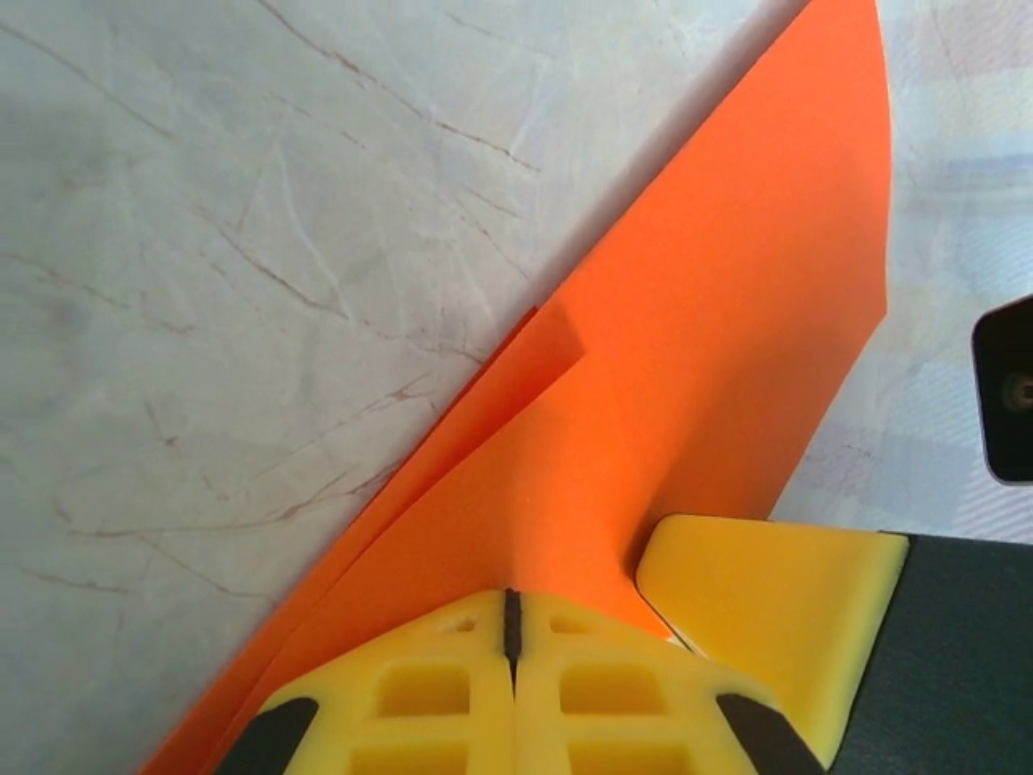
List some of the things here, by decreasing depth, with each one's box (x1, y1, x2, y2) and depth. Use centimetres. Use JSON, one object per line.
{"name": "black plastic part", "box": [972, 295, 1033, 483], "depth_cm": 14.8}
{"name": "orange paper sheet", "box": [145, 0, 889, 775], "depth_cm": 11.6}
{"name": "black plastic part", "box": [831, 536, 1033, 775], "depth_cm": 8.7}

